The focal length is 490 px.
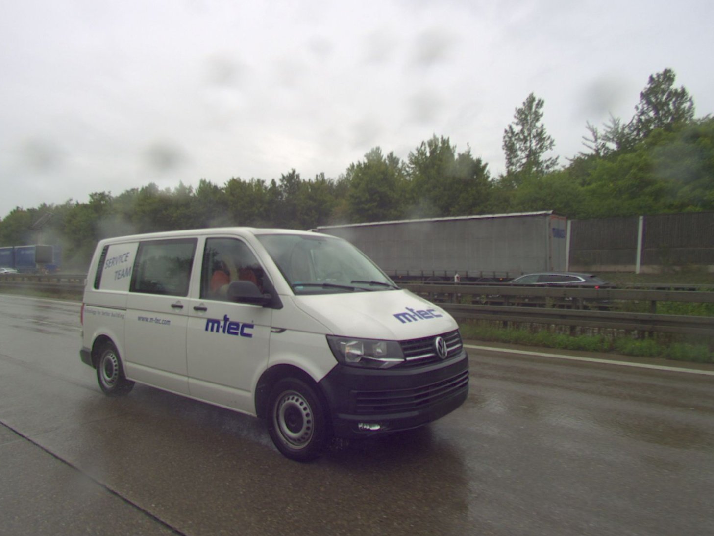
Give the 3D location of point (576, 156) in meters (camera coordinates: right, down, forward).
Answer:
(23.00, -11.50, 54.28)

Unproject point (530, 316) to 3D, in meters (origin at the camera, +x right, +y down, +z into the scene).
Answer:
(3.52, 0.97, 10.41)

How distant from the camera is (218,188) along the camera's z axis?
6273cm

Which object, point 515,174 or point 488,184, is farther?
point 515,174

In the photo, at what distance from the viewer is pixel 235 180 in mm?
60701

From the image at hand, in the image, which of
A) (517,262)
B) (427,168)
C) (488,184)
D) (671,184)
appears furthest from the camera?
(427,168)

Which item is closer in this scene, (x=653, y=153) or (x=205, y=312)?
(x=205, y=312)

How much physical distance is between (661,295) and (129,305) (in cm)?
889

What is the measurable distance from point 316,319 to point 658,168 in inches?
1405

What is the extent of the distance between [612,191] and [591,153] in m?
17.8

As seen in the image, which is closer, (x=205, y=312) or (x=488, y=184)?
(x=205, y=312)

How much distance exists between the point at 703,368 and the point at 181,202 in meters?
60.5

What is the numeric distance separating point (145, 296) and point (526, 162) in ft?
169

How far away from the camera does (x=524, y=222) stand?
23.0 metres

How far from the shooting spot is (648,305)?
32.5 feet

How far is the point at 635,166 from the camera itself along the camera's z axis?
3419 cm

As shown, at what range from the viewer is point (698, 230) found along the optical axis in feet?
98.4

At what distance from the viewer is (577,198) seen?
33993 millimetres

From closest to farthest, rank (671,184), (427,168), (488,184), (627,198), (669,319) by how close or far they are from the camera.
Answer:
1. (669,319)
2. (671,184)
3. (627,198)
4. (488,184)
5. (427,168)

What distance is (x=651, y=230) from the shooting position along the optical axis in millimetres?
31256

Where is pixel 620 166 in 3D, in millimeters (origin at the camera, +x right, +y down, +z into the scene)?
(17974, -6784, 35613)

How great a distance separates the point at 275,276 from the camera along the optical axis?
4817mm

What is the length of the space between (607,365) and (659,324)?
1089 mm
